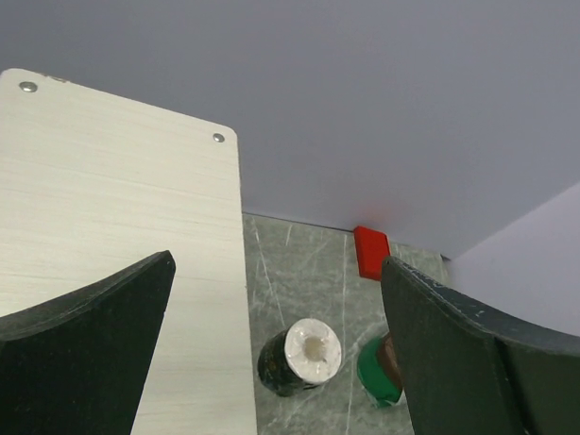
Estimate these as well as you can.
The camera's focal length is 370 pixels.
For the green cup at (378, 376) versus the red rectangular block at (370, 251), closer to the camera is the green cup.
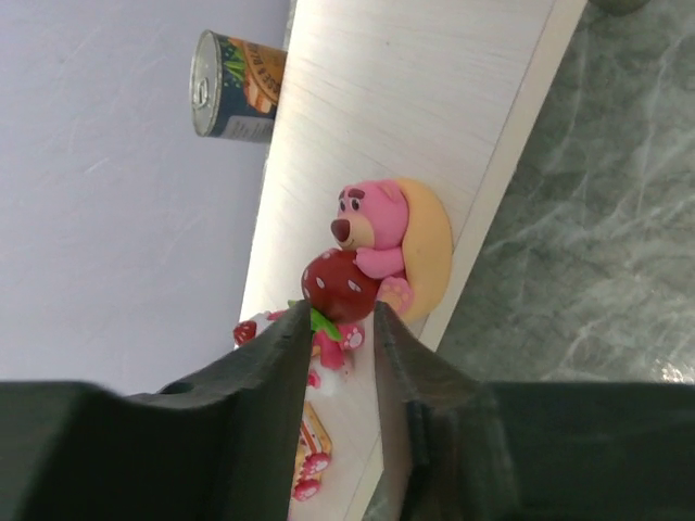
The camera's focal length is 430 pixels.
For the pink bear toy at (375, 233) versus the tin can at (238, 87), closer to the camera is the pink bear toy.
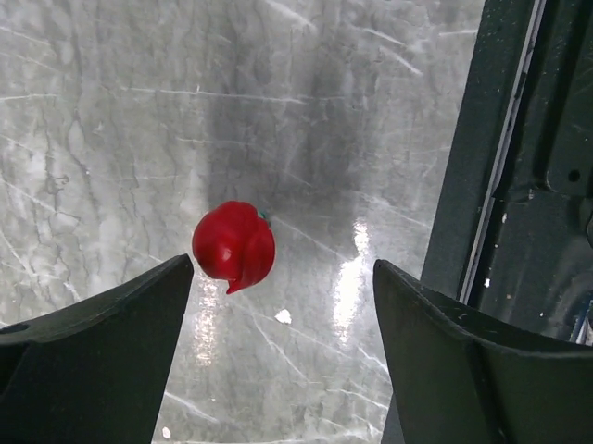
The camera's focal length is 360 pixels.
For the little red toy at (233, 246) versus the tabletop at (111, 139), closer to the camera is the little red toy.
